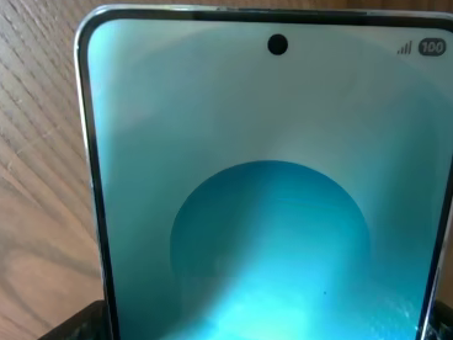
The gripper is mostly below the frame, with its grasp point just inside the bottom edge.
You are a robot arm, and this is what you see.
Q1. Could you work out the full three-part move from my fingertips to the phone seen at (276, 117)?
A1. It needs 0 inches right, 2 inches up and 0 inches forward.

